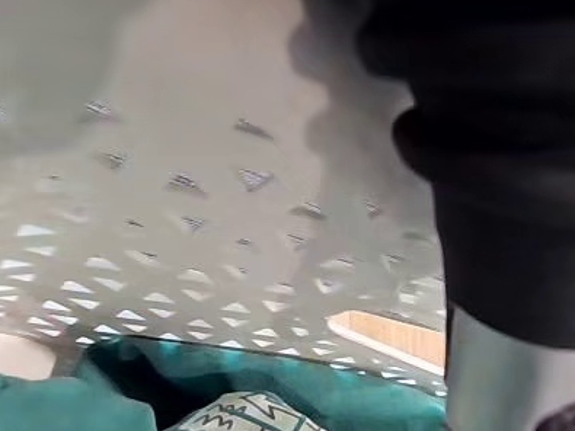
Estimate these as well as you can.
depth at pixel column 233, row 211 - 9.2 centimeters
deeper of pixel column 13, row 5 and pixel column 284, row 281 - Pixel column 284, row 281
depth of pixel column 373, row 179 - 7.6 centimeters
depth reading for pixel column 320, row 117 - 6.8 centimeters
pixel column 355, row 157 depth (from camera) - 7.3 centimeters
pixel column 13, row 5 → pixel column 284, row 281 length - 7.5 centimeters
